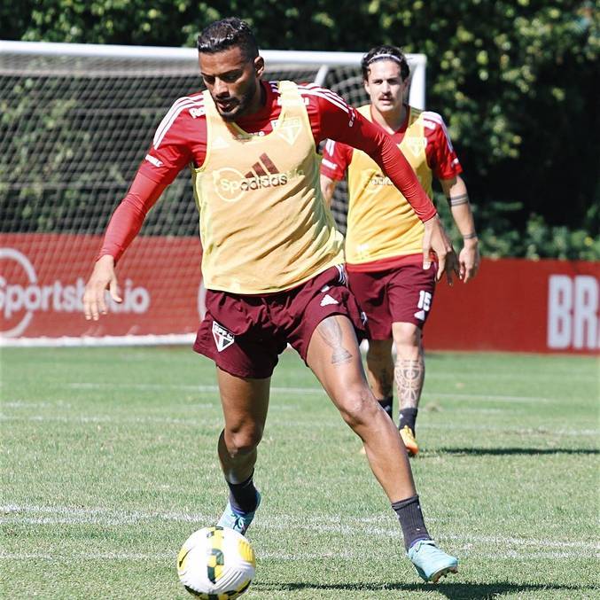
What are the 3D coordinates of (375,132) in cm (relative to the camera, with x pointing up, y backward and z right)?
(71, -1089, 32)

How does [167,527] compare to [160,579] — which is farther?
[167,527]

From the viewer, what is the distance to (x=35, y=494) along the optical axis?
44.0 ft

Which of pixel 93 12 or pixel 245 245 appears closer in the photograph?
pixel 245 245

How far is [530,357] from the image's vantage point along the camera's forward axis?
42000 millimetres

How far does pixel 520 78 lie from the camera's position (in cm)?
4578

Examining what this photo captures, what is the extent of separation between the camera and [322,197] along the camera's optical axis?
10.9 m

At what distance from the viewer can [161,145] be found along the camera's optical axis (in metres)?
10.3

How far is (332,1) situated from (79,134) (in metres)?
6.03

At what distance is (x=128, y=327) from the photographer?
3806 centimetres

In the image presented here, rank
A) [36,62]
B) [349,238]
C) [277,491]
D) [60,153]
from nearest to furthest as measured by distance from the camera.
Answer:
1. [277,491]
2. [349,238]
3. [36,62]
4. [60,153]

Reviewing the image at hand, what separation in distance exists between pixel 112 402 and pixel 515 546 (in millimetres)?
11746

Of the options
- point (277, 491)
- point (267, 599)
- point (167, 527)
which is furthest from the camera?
point (277, 491)

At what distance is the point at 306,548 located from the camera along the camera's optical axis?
36.8 feet

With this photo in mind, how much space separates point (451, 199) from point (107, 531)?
5.99 m

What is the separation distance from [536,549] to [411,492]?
70.4 inches

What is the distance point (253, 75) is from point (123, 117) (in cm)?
3189

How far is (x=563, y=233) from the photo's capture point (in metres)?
49.7

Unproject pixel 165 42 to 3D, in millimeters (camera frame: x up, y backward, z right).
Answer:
(4371, -43594, -2283)

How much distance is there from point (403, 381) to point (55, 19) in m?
26.3

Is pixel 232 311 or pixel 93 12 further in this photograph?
pixel 93 12

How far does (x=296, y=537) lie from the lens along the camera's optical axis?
11656mm

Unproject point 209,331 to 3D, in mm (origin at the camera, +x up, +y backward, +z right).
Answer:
(-133, -10719, -377)
